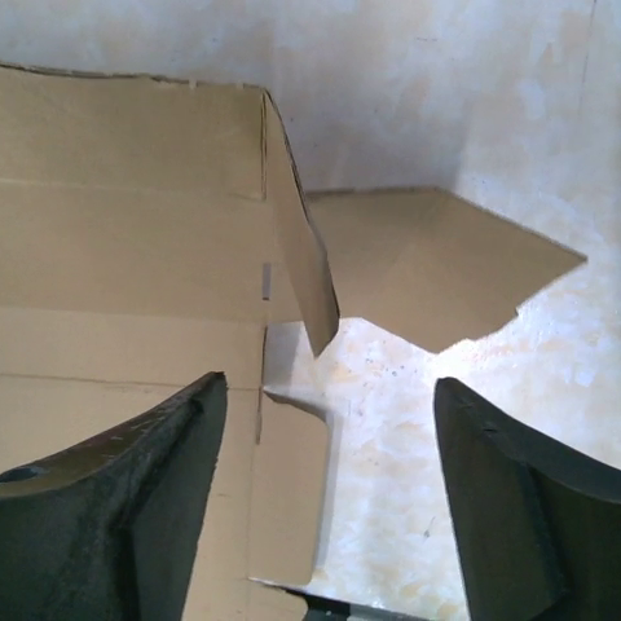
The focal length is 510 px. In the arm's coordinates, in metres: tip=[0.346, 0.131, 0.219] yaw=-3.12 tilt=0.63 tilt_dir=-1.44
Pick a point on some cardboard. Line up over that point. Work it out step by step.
Cardboard: pixel (73, 335)
Going straight down, the gripper lands at: (349, 274)
Gap right in the picture: about -0.203 m
Gap up in the picture: about -0.053 m
Picture right, in the arm's axes = (cos(yaw), sin(yaw)) = (cos(-3.12), sin(-3.12)) = (-1.000, -0.022)
Picture up, in the arm's axes = (-sin(yaw), cos(yaw)) = (0.022, -1.000)
Move = gap right * picture right + gap up * picture up = -0.203 * (-1.000, -0.022) + (-0.053) * (0.022, -1.000) = (0.202, 0.057) m
Goal = tip + move = (0.346, 0.131) + (0.202, 0.057) = (0.548, 0.188) m
Distance to move = sqrt(0.202^2 + 0.057^2) = 0.210 m
Already lined up (within 0.02 m)? 0.210 >= 0.02, so no
